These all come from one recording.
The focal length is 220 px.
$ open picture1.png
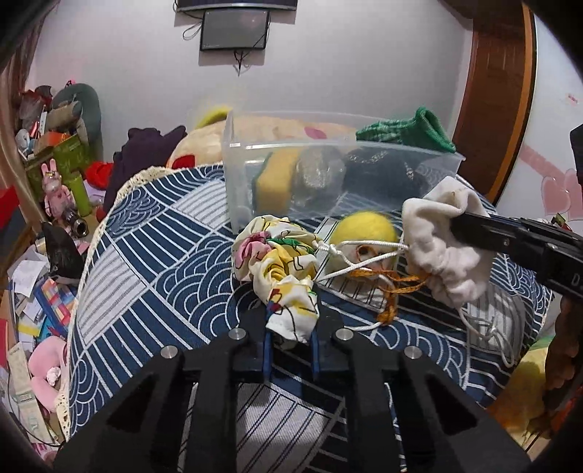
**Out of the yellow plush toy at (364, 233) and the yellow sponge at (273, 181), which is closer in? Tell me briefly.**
The yellow plush toy.

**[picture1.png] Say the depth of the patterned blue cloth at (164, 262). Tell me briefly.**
About 6.1 inches from the camera.

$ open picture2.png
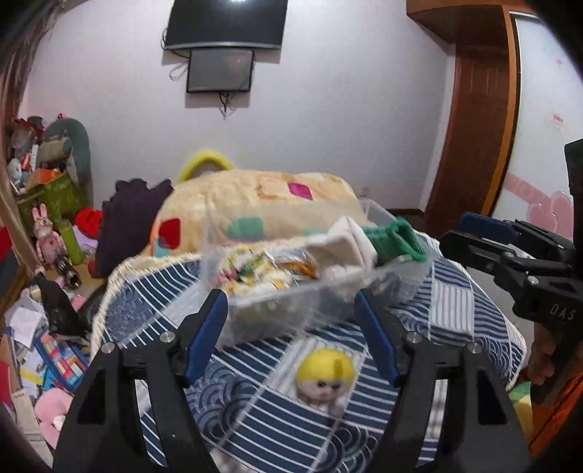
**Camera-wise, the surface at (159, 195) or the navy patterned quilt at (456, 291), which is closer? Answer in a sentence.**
It looks like the navy patterned quilt at (456, 291) is nearer.

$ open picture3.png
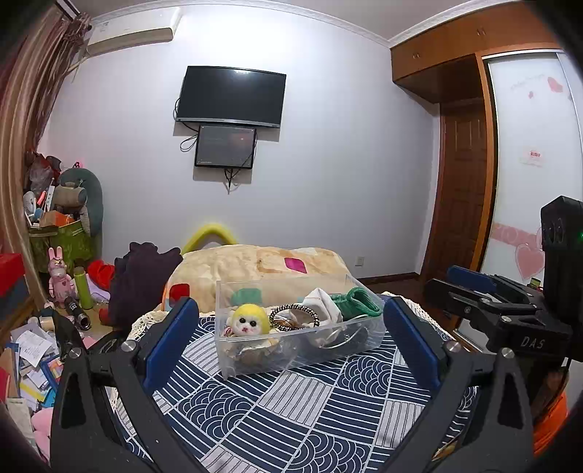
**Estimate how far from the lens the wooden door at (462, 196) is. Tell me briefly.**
66.8 inches or so.

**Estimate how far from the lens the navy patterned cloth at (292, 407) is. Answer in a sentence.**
It's roughly 8.2 inches from the lens.

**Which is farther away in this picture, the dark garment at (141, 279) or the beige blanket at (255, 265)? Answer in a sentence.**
I'd go with the beige blanket.

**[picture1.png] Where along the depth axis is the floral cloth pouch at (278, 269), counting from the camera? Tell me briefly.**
Depth: 4.1 inches.

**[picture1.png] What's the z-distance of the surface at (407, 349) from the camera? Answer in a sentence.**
The surface at (407, 349) sits about 2.6 inches away.

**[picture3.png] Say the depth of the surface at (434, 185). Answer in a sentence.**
The depth is 80.6 inches.

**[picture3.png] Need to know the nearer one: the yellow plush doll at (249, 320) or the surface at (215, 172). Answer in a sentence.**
The yellow plush doll at (249, 320) is closer.

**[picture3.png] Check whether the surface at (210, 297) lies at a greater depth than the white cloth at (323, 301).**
Yes.

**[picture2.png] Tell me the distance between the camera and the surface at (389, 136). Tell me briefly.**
65.5 inches or so.

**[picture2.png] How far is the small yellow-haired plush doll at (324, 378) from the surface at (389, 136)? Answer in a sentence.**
The distance is about 77.6 inches.

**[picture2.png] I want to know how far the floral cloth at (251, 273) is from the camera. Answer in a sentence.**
I'd estimate 8.2 inches.

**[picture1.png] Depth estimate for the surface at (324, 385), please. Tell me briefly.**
Around 3.9 inches.

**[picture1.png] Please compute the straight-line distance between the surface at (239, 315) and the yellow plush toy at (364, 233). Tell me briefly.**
3.7 inches or so.

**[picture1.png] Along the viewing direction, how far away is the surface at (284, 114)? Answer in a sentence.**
I'd estimate 10.6 inches.

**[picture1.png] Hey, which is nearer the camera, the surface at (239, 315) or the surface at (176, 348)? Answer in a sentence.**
The surface at (176, 348) sits closer.

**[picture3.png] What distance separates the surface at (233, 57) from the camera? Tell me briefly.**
48.7 inches, roughly.

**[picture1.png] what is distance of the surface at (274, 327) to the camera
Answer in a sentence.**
The camera is 3.3 inches from the surface at (274, 327).

